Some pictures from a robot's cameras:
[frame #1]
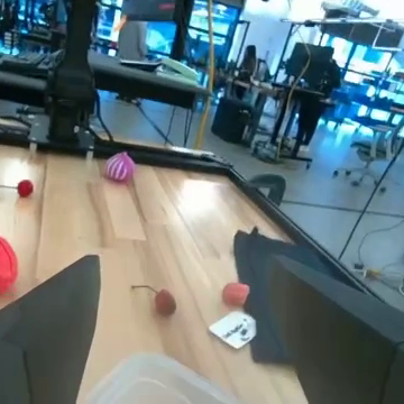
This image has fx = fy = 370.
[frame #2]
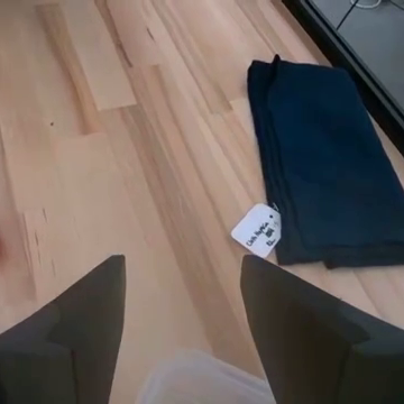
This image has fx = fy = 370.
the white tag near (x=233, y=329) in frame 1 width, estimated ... 0.034 meters
